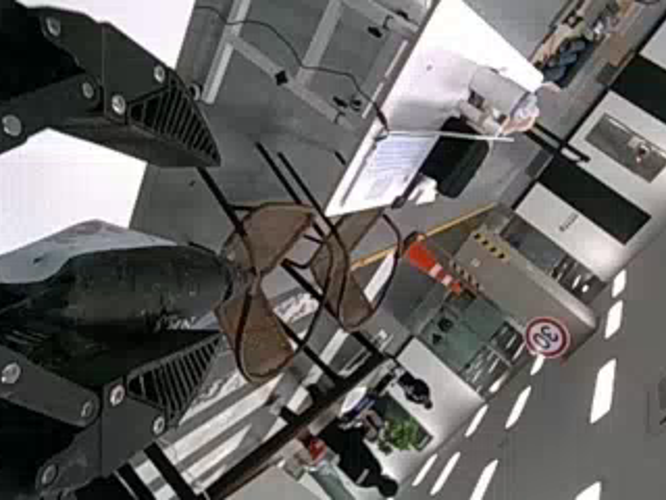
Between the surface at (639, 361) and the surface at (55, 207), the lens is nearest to the surface at (55, 207).
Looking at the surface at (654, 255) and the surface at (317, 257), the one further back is the surface at (654, 255).
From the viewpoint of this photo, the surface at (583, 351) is 6.6 m away.
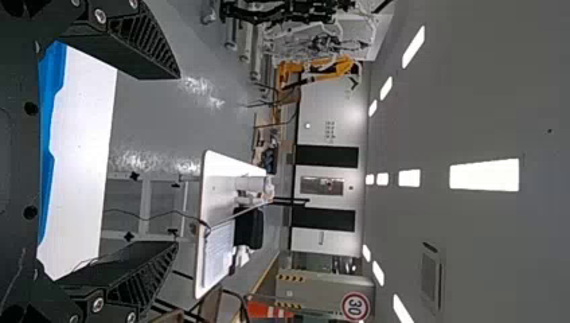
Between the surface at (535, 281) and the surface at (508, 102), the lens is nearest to the surface at (535, 281).
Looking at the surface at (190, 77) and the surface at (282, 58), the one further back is the surface at (282, 58).
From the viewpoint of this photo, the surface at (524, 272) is 2.1 m away.
